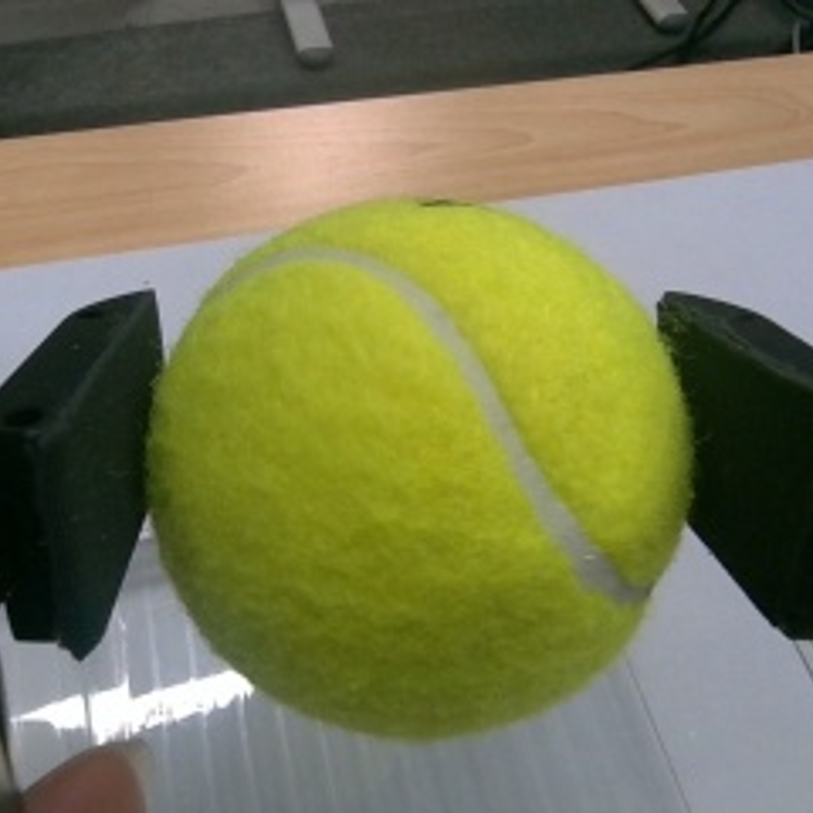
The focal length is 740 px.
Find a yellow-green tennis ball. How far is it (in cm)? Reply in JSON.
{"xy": [421, 448], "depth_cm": 7.7}
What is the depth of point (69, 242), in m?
0.314
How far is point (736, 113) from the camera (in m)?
0.392
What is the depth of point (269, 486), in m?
0.082
